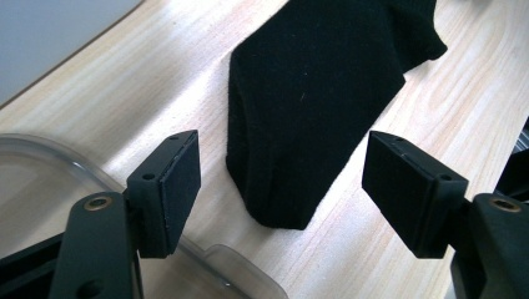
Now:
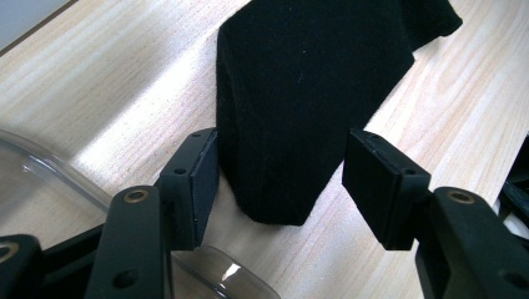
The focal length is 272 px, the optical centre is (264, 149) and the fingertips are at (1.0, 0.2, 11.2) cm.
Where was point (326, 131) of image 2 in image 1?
[327, 144]
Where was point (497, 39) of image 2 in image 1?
[483, 61]
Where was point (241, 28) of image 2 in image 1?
[250, 53]
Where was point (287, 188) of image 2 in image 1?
[292, 195]
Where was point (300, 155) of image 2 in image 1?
[303, 165]
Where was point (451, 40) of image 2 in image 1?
[441, 62]
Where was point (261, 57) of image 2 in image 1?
[269, 78]
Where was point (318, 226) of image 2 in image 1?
[321, 229]
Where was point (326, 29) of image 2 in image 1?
[327, 52]
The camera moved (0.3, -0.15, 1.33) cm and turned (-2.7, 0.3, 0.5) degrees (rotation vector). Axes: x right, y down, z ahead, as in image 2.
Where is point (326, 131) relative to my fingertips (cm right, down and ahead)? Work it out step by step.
Match in image 1: (327, 144)
Lens distortion: small
Without the rotation = (327, 144) rotated by (2.7, -0.3, -0.5) degrees = (326, 131)
Shift in x = 326 - 326 = 0 px, too small to triangulate
Estimated depth ≈ 11.6 cm
Right of the camera = (x - centre x) * depth / focal length = (326 - 264) * 11.6 / 272 = 2.6 cm
Down from the camera = (y - centre y) * depth / focal length = (131 - 149) * 11.6 / 272 = -0.8 cm
From the fingertips = (right, down, depth) - fingertips = (2.6, -0.8, 11.6) - (1.0, 0.2, 11.2) = (1.6, -1.0, 0.4) cm
If I closed now, would that point be between the fingertips? maybe
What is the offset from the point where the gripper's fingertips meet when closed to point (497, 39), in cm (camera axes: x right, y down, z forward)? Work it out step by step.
Match in image 1: (483, 61)
Lens distortion: small, but the point shifts too little to triangulate reliably
Estimated depth ≈ 17.3 cm
Right of the camera ≈ 15.0 cm
Down from the camera ≈ -7.1 cm
From the fingertips = (right, down, depth) - fingertips = (15.0, -7.1, 17.3) - (1.0, 0.2, 11.2) = (14.0, -7.3, 6.1) cm
If I closed now, would that point be between the fingertips? no
